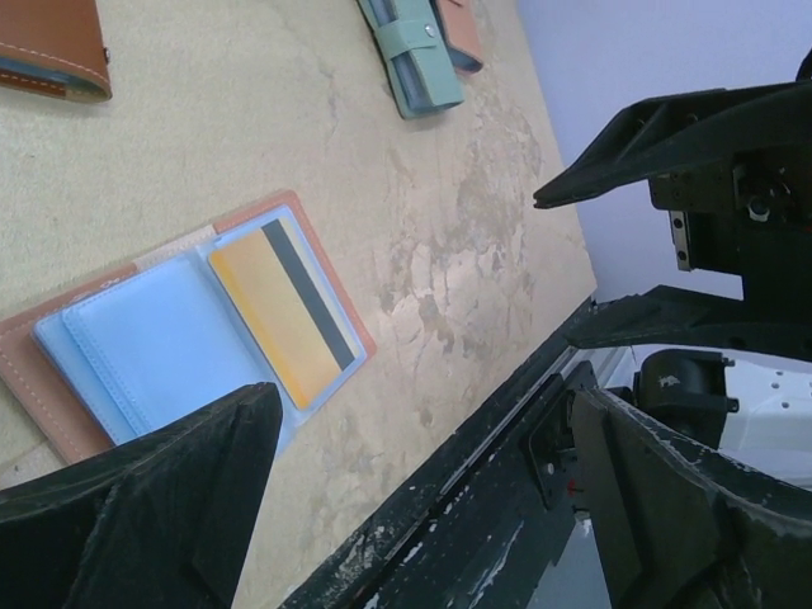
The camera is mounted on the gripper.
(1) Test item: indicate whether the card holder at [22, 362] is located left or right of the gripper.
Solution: left
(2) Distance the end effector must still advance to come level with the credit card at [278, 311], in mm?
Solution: 95
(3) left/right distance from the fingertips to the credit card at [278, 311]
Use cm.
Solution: left by 7.7
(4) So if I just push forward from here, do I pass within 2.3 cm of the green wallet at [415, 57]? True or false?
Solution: False
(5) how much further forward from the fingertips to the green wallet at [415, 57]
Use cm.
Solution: 31.5
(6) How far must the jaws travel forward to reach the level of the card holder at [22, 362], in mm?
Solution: 26
